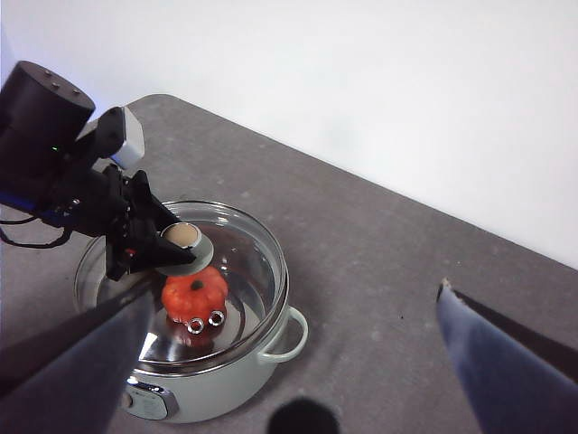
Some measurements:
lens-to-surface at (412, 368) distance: 57.5 centimetres
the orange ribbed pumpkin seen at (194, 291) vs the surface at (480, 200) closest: the orange ribbed pumpkin seen at (194, 291)
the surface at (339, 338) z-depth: 59.9 centimetres
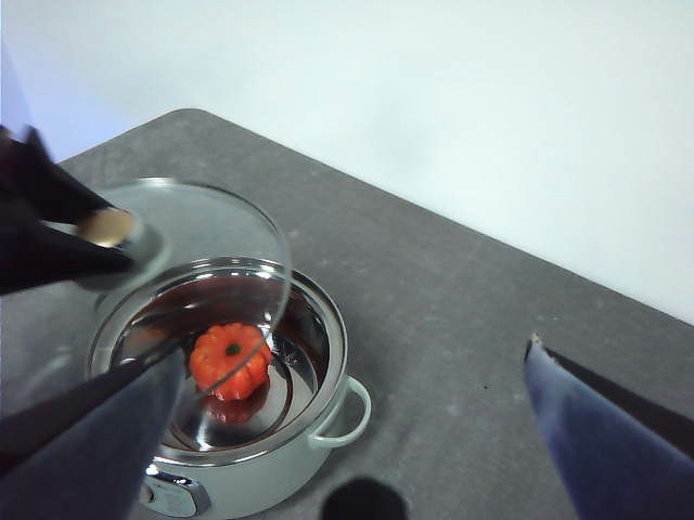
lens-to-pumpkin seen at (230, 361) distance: 49.2 centimetres
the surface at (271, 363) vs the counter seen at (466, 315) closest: the surface at (271, 363)
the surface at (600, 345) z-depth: 68.7 centimetres
